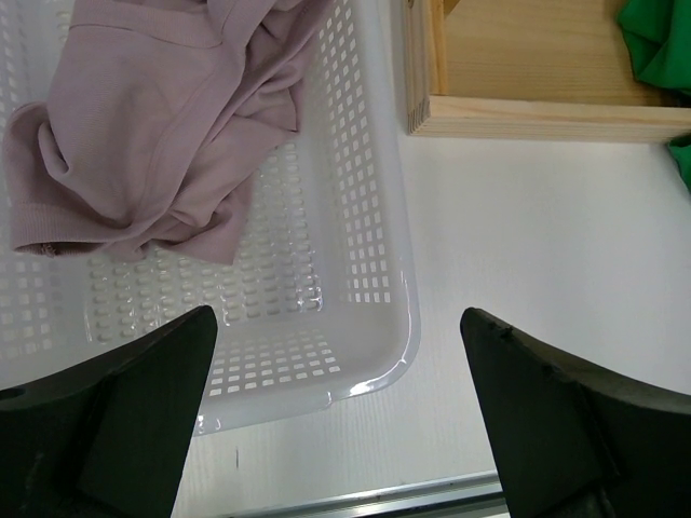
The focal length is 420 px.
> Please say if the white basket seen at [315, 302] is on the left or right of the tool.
Left.
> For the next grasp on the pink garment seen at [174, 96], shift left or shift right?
Left.
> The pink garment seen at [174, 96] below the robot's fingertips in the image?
No.
